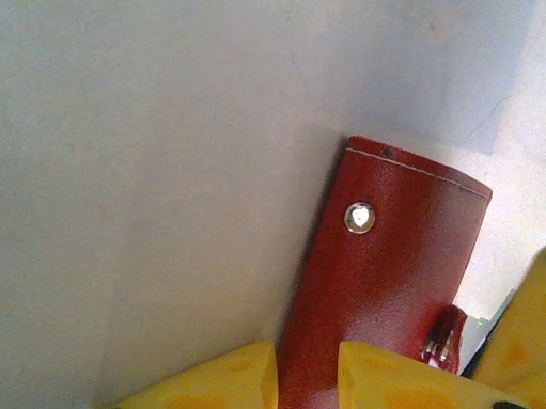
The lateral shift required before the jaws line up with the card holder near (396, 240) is 0.8 inches right.
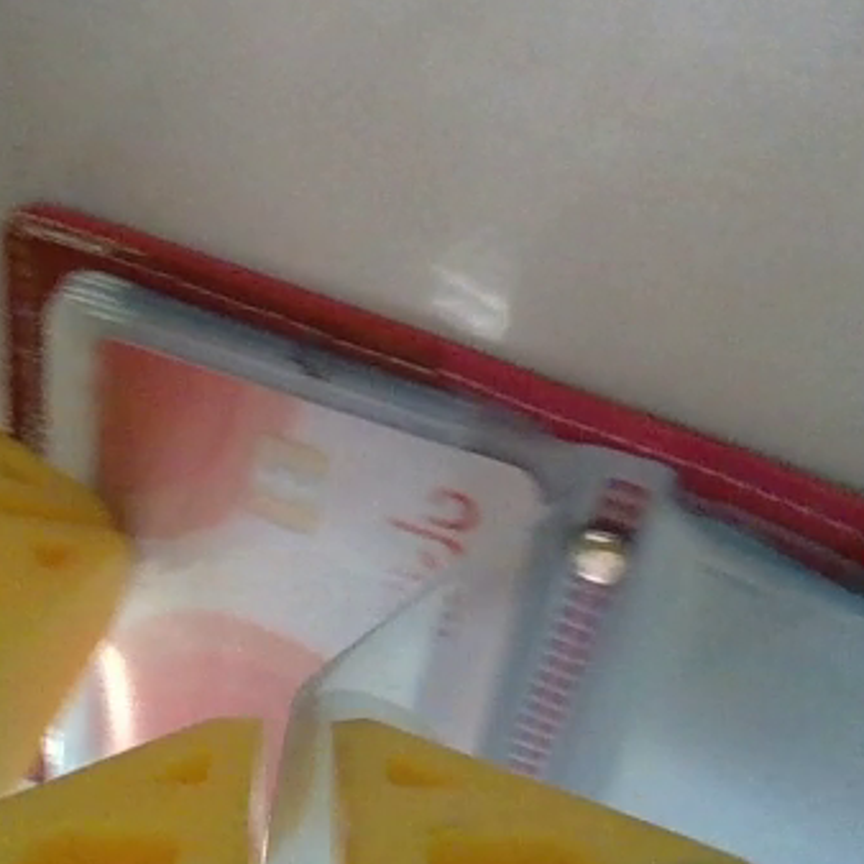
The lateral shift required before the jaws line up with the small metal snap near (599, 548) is 1.2 inches right.
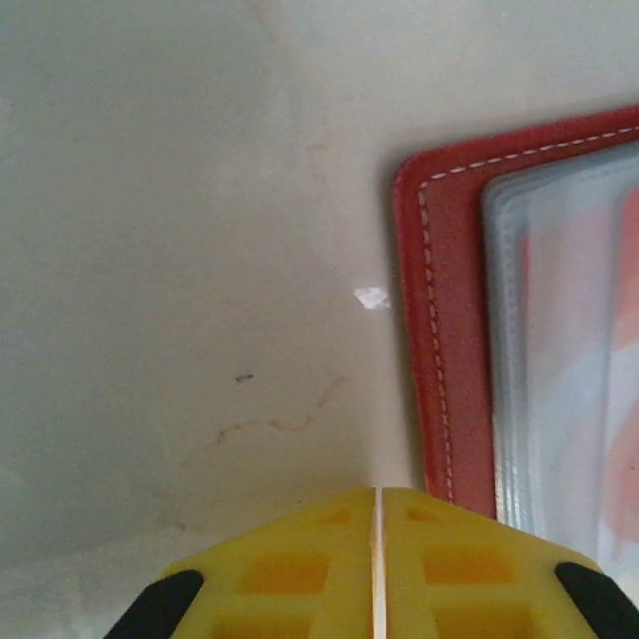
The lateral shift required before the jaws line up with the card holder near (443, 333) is 0.4 inches right.
